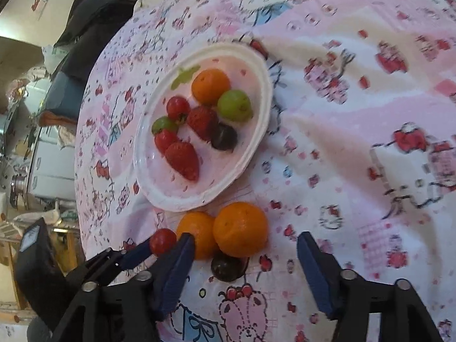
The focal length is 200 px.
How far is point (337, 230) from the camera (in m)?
0.122
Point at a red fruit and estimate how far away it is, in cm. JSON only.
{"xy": [180, 155], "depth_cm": 18.9}
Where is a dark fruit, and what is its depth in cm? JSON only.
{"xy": [224, 138], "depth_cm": 17.8}
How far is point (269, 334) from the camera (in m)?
0.120
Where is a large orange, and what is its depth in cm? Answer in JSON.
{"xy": [240, 230], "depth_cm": 13.7}
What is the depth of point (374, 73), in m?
0.116
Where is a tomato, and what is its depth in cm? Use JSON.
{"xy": [162, 240], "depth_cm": 18.2}
